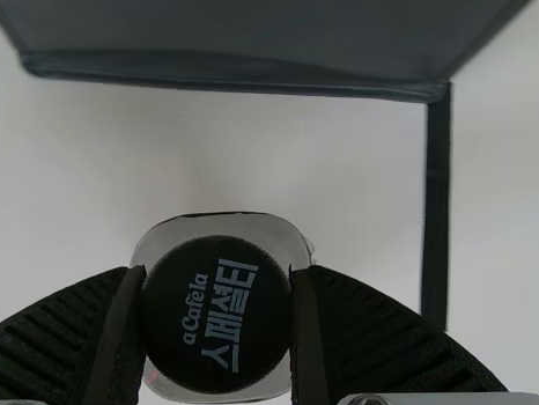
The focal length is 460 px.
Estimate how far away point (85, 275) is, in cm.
29.8
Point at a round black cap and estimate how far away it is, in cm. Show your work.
Pixel: (216, 313)
Edge pixels: (215, 236), (215, 392)
Span in the image = 392 - 236 = 156 px
Physical span ≈ 3.6 cm
Depth = focal length × physical span / span in the image = 460 × 3.6 / 156 = 10.6 cm
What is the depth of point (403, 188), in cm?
31.5
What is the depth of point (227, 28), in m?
0.250
